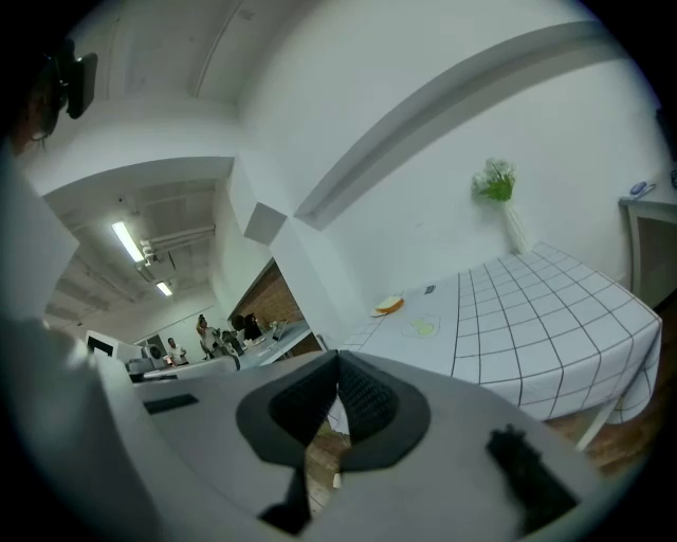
In this picture, how far from the camera is the bread at (388, 306)? Round it. 26 inches.
Estimate how far from the lens the spot at pixel (329, 231) is. Round it. 41 inches.
What's the distance between the bread at (388, 306) and the spot at pixel (235, 271)? Round it. 98 inches.
I'd like the distance from the camera to the spot at pixel (440, 181). Round it. 23 inches.
Of the spot at pixel (441, 272) and the spot at pixel (211, 161), which has the smaller depth? The spot at pixel (441, 272).
Q: distance between the spot at pixel (441, 272) and the spot at pixel (211, 161)? Round it. 67 inches.
What is the distance between the camera and the spot at pixel (282, 236)? Round it. 42 inches.
What depth does the camera see the spot at pixel (436, 145) at? Round it. 21 inches.
